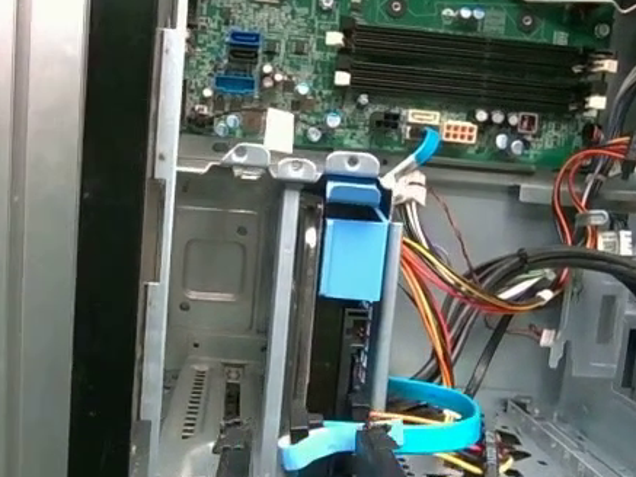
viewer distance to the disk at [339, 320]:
19.9 centimeters
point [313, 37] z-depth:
32.2 centimeters
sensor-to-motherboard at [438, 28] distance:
33.1 centimeters
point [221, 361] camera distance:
34.6 centimeters
